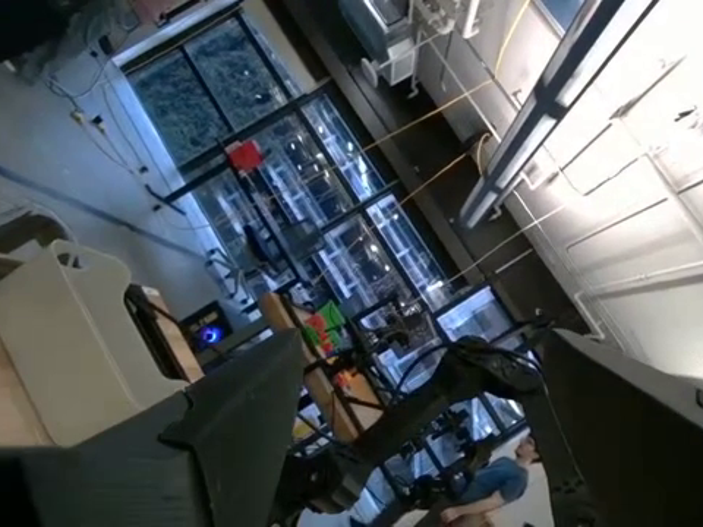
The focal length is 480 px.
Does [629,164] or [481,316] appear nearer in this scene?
[629,164]

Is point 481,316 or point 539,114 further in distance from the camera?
point 481,316

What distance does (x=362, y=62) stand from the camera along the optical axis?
15.694 feet

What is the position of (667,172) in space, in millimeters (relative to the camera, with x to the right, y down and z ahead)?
(1834, -533, 2607)

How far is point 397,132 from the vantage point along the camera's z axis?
4.64 meters

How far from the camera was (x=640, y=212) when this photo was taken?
3019 mm

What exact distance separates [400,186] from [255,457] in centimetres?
454.2

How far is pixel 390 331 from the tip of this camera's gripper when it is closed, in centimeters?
220.8

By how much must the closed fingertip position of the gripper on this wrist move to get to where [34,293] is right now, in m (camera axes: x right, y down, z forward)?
(-0.315, 0.008, 0.357)

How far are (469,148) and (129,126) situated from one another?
3.15 metres

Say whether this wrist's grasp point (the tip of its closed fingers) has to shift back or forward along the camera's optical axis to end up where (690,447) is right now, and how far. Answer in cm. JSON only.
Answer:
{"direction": "back", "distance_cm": 4.9}

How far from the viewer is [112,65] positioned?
475.9 cm

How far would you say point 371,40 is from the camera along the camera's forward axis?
4.54m

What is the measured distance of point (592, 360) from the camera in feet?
0.27

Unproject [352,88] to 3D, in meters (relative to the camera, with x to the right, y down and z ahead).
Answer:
(0.016, -1.734, 4.723)

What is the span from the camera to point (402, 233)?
4.44 meters

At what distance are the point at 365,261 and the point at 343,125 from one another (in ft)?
4.49

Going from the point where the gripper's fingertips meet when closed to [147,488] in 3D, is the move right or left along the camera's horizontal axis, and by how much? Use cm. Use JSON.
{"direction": "left", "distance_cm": 3.9}

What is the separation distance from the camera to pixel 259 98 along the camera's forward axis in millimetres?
4706

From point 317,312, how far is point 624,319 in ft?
9.50

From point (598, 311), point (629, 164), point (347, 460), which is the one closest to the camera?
point (347, 460)

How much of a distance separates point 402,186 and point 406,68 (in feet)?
3.98

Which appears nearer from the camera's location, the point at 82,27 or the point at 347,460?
the point at 347,460

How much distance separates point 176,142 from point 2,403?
4583 mm

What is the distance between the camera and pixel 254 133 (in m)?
4.58

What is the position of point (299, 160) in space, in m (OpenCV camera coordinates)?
(-0.479, -0.970, 4.522)

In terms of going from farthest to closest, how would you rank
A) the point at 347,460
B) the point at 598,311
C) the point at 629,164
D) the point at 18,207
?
the point at 598,311 > the point at 629,164 > the point at 18,207 > the point at 347,460
